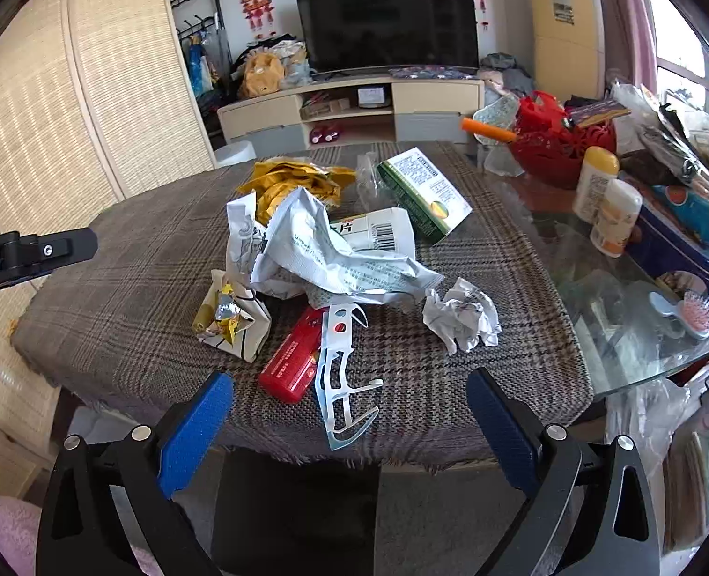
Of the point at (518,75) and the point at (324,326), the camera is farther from the point at (518,75).
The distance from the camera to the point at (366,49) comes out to 132.3 cm.
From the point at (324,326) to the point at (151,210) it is 54.0 cm.
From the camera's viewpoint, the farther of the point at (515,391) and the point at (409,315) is the point at (409,315).
